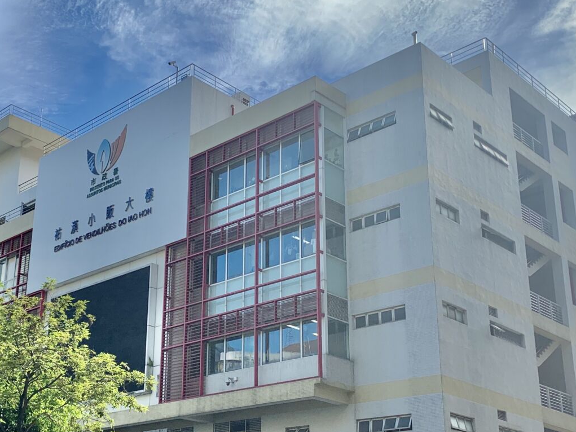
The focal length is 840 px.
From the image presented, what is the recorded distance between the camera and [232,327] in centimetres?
3708

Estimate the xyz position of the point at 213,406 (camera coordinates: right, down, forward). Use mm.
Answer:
(-3173, 8152, 35599)

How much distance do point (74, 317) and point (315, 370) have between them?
53.3ft

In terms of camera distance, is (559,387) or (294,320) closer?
(294,320)

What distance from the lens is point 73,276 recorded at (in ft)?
146

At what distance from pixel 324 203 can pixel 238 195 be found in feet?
15.5

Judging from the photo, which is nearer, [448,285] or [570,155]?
[448,285]

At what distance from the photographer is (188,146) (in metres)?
41.7

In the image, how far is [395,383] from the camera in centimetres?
3331

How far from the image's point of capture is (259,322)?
36.1 meters

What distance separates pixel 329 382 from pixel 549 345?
1387cm

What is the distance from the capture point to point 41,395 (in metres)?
17.4

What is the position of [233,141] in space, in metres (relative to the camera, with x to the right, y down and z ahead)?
(-2.63, -3.52, 40.35)

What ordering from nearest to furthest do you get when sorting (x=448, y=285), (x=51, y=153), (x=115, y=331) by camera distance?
(x=448, y=285) → (x=115, y=331) → (x=51, y=153)

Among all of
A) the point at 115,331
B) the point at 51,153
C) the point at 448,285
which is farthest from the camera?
the point at 51,153

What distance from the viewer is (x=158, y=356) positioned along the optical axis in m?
39.0

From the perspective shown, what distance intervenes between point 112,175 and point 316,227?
548 inches

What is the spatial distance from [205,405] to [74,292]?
12.6 metres

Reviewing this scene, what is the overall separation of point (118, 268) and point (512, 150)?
20414mm

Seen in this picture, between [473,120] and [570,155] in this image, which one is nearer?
[473,120]

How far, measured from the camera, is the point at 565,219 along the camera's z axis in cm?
4588

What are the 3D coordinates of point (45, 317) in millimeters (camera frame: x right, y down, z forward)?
(-5386, 2242, 18234)

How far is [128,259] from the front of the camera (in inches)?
1662
